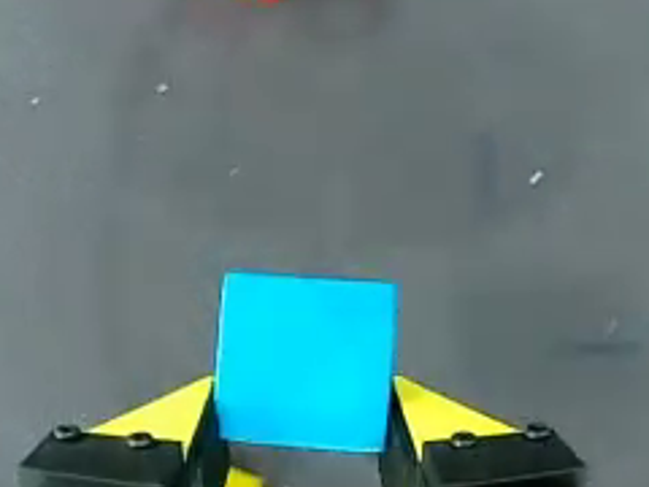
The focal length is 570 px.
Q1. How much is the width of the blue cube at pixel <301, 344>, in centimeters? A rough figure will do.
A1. about 3 centimeters

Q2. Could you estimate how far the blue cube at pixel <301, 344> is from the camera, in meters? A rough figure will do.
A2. about 0.09 meters

